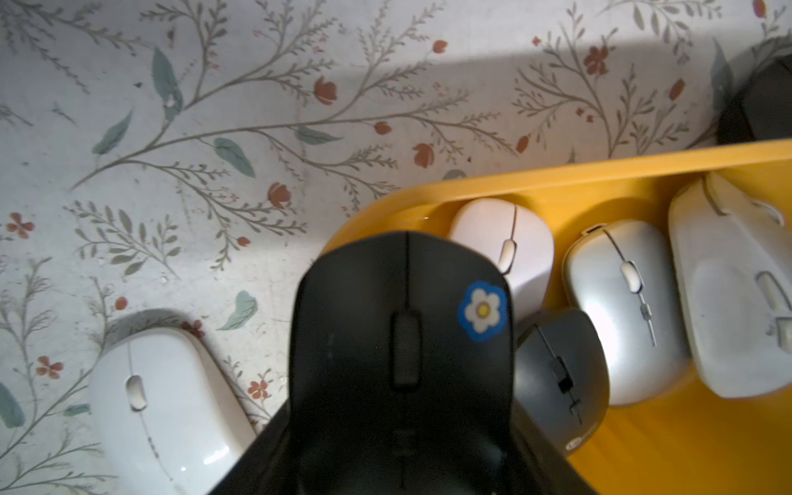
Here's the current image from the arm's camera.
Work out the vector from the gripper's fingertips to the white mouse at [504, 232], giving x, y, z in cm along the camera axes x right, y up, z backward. (4.5, 5.6, -2.0)
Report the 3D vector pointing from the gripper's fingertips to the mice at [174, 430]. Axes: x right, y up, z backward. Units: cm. (-10.9, -3.5, -4.2)
